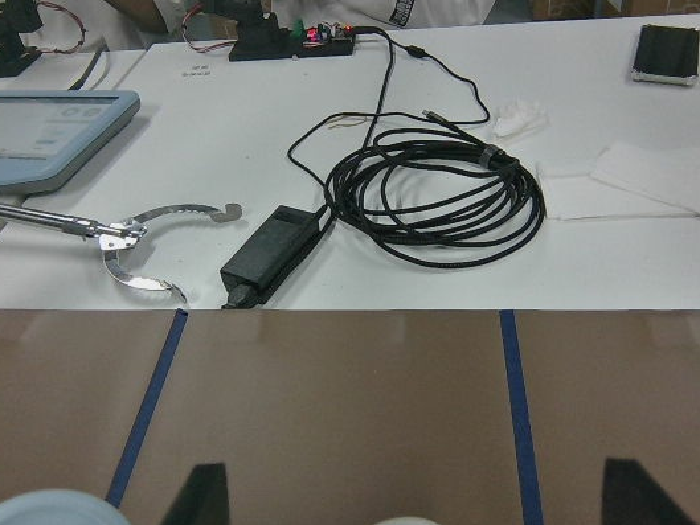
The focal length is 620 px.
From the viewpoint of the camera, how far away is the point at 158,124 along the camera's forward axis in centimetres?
84.5

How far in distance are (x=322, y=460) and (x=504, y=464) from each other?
105mm

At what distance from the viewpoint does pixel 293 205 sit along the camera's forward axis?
2.221ft

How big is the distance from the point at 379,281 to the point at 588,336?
0.712 ft

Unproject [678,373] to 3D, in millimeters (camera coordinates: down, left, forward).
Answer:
(69, -204, 377)

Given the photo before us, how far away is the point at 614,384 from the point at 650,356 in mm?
34

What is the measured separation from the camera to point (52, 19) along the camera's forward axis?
1.171 meters

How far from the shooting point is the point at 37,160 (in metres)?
0.743

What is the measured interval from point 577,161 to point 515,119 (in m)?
0.107

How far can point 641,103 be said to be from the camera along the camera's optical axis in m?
0.750

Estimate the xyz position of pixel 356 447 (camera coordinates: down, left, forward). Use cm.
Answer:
(11.0, -0.4, 36.7)

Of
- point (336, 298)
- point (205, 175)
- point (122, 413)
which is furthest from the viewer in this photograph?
point (205, 175)

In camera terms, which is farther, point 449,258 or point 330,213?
point 330,213

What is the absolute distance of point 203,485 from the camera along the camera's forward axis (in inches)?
5.29

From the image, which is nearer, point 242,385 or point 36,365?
point 242,385

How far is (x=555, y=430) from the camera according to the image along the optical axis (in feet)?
1.180

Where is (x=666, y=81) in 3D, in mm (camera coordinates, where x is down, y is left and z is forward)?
(-233, -406, 775)

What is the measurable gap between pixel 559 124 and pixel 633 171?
4.69 inches

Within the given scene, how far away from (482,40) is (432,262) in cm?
50.3

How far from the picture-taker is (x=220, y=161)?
759mm

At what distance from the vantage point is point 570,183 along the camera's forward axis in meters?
0.650

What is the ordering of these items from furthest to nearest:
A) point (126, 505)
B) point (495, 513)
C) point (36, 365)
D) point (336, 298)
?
point (336, 298)
point (36, 365)
point (126, 505)
point (495, 513)

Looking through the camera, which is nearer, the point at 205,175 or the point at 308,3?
the point at 205,175
